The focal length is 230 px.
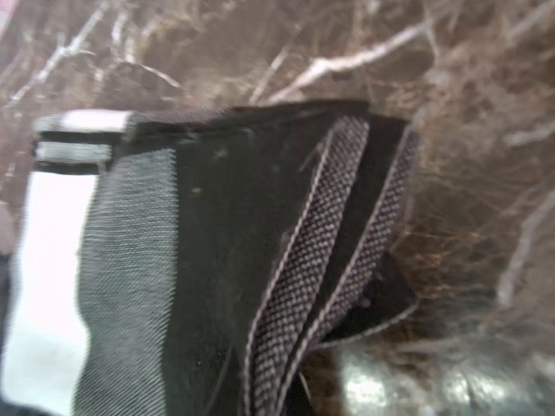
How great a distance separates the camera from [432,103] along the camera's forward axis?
0.321ft

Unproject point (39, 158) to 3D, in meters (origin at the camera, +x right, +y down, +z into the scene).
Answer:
(-0.150, -0.029, 0.134)

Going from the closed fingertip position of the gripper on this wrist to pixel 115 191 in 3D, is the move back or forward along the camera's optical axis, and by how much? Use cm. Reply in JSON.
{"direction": "forward", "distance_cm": 1.9}

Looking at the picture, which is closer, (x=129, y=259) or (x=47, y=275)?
(x=129, y=259)

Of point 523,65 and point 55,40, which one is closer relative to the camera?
point 523,65

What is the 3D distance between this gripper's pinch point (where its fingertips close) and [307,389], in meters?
0.047

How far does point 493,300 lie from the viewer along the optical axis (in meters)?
0.092

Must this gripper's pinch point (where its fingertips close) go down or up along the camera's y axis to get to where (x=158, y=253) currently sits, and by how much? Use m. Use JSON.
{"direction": "up", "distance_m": 0.031}

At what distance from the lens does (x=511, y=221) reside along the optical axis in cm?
9.0

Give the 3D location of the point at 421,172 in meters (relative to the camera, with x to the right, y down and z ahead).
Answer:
(0.057, -0.013, 0.099)

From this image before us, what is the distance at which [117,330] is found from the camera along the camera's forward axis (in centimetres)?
11.2

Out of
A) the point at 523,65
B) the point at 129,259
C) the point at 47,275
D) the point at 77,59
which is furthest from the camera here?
the point at 77,59

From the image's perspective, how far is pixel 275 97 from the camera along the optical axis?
12.4 centimetres

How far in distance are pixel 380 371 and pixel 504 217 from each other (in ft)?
0.244

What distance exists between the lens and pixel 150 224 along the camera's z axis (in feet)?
0.349

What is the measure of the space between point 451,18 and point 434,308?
0.343 ft

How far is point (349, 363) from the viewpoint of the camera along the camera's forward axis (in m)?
0.111

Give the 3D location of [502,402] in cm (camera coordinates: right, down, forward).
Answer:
(8.0, 6.5, 9.1)

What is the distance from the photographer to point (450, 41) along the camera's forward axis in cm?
9.5

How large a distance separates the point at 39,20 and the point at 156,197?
1.004ft

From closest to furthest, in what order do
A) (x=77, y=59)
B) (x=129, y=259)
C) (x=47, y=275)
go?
1. (x=129, y=259)
2. (x=47, y=275)
3. (x=77, y=59)

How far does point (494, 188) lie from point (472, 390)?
7.1 centimetres

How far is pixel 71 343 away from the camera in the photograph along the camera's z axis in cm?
12.8

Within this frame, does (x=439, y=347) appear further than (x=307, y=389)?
No

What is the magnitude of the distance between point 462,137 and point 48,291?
9.02 inches

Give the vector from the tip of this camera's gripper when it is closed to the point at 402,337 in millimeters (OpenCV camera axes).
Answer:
(60, -1, 8)

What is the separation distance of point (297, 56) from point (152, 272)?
0.122 metres
